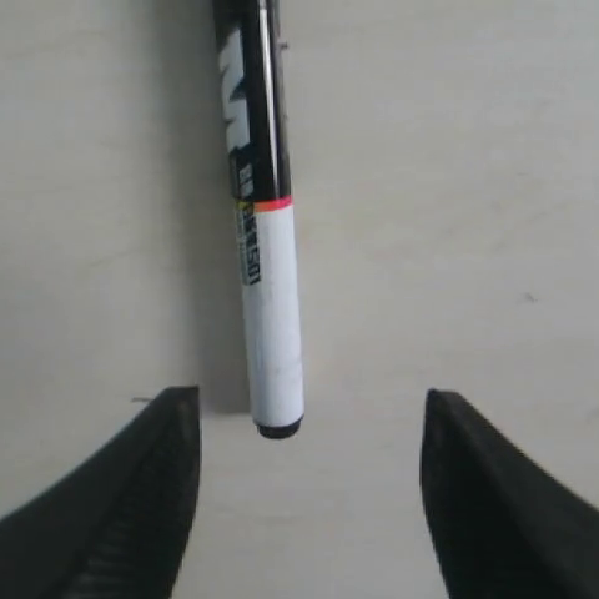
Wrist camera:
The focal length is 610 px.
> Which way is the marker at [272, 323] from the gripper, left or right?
left
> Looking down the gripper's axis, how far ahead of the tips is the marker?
around 4.2 cm
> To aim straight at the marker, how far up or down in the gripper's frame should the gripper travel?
0.4 cm up
